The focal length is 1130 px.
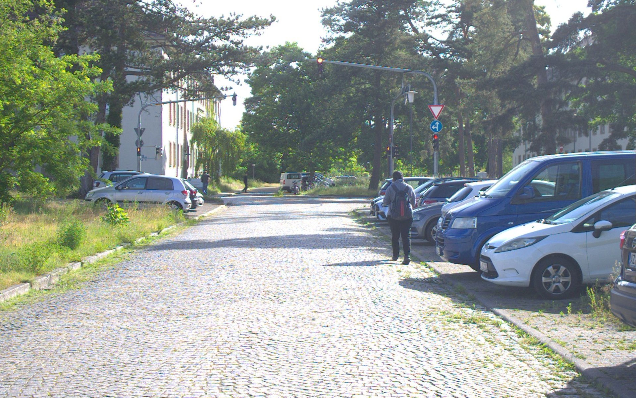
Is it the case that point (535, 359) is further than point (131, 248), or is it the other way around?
point (131, 248)

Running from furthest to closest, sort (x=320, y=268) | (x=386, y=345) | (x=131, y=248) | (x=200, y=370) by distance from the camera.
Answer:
(x=131, y=248)
(x=320, y=268)
(x=386, y=345)
(x=200, y=370)

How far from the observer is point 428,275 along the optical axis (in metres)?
18.7

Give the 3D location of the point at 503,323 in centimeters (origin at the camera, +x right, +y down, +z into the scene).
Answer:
(206, 140, 1246)

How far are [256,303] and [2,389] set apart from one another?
18.4 ft

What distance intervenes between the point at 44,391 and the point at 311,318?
15.0 ft

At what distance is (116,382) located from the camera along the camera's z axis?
828cm

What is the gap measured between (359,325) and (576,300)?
431 centimetres

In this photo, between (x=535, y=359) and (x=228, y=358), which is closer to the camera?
(x=228, y=358)

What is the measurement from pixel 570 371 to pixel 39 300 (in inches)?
297

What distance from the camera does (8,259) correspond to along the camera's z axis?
56.4 feet

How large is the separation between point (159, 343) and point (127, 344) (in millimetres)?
284

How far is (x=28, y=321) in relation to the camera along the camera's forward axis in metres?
12.2

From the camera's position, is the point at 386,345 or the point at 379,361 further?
the point at 386,345

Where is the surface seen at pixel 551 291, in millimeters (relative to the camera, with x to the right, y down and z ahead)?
(3052, 1232, 14685)

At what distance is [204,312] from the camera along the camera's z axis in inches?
499

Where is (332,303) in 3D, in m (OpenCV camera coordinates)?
(0.20, 1.31, 13.85)

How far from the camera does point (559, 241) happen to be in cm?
1479

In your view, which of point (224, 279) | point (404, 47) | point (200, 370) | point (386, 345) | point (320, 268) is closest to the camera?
point (200, 370)

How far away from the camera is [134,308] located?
13.2m

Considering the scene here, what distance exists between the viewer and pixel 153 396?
7.78 m

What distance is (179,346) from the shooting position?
1001 centimetres

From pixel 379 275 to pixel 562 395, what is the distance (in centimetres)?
940
